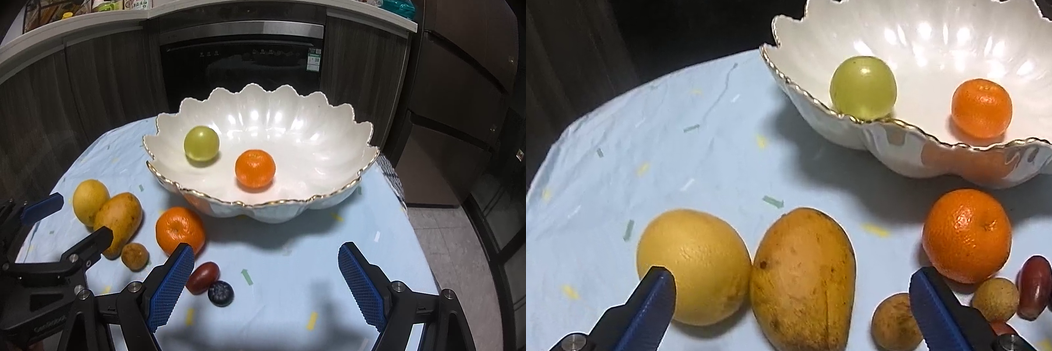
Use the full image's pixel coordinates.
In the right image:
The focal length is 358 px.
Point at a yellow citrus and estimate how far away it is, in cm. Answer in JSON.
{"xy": [695, 266], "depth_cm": 14.1}
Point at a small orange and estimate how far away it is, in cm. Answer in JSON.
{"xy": [980, 109], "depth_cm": 20.8}
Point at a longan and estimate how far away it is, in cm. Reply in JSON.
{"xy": [996, 298], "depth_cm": 13.6}
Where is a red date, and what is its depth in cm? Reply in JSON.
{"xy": [1035, 285], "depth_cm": 13.8}
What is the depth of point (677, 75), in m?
0.381
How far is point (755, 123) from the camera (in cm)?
29.0
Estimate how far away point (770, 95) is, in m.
0.319
